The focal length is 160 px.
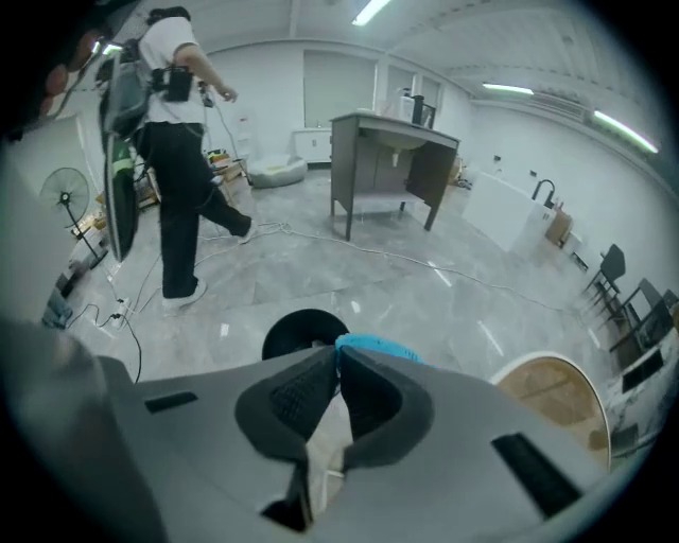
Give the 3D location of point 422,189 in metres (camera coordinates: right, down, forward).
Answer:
(0.687, -0.656, 1.141)

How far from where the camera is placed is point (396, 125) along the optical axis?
0.610 m

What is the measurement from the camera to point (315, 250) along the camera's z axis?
0.966m

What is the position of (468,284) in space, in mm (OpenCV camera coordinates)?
(772, 95, 797)

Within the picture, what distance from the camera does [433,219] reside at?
44.51 inches

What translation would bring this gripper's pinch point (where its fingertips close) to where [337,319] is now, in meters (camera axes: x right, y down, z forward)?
(0.004, 0.074, 0.279)

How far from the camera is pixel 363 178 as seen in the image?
1.195 m

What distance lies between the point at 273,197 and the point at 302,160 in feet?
3.165

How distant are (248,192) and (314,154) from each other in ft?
4.825

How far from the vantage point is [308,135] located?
2.257m

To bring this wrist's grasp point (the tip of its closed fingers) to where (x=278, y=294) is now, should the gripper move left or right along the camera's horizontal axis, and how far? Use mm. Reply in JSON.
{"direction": "left", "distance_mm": 282}

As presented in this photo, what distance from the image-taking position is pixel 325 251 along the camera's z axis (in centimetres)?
96.0

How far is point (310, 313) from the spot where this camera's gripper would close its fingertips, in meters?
0.326

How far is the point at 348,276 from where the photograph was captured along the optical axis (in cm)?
82.5

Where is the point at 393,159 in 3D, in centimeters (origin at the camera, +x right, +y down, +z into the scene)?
(36.0, -73.1, 91.1)

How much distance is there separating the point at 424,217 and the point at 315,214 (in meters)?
1.030

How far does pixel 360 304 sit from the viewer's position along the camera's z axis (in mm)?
701

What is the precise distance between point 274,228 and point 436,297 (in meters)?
1.168

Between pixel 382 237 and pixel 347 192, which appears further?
pixel 382 237

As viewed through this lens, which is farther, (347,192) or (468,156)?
(468,156)

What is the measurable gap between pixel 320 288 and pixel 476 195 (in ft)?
5.937

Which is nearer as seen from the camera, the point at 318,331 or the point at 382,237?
the point at 318,331

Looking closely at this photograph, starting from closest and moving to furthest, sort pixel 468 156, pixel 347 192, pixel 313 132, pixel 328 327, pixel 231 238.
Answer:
pixel 328 327 < pixel 347 192 < pixel 231 238 < pixel 313 132 < pixel 468 156

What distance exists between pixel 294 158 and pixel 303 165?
1.137ft

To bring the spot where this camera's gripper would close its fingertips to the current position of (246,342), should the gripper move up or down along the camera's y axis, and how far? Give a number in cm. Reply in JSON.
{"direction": "down", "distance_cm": 23.9}

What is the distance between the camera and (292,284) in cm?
77.1

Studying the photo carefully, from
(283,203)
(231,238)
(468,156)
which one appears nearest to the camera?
(231,238)
